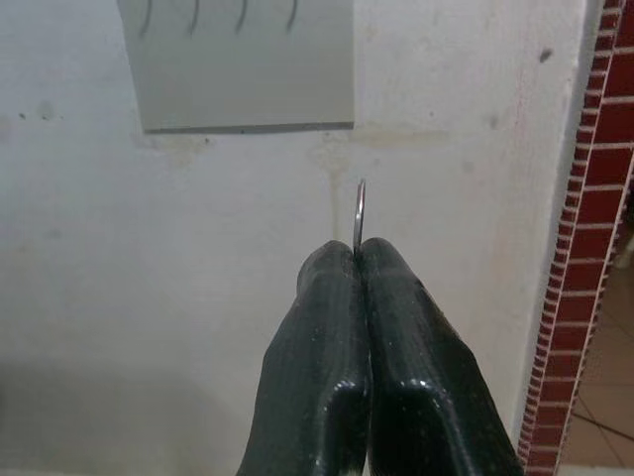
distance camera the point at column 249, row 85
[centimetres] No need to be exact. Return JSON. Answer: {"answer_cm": 51}
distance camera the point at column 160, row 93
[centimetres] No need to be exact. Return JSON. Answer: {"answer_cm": 53}
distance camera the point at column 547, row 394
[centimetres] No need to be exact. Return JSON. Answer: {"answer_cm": 63}
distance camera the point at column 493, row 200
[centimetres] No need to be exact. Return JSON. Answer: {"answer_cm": 54}
